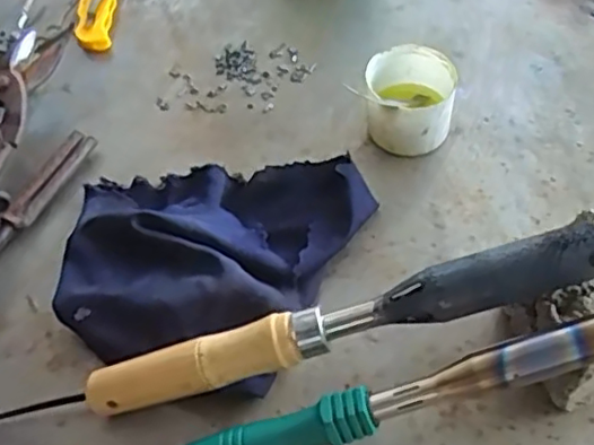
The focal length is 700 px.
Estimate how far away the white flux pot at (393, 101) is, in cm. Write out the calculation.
Opposite edges: (343, 85), (456, 85)
True size ~ 8.4 cm
Size in the image = 456 - 343 = 113 px
Depth = focal length * true size / size in the image = 700 * 8.4 / 113 = 52.0 cm
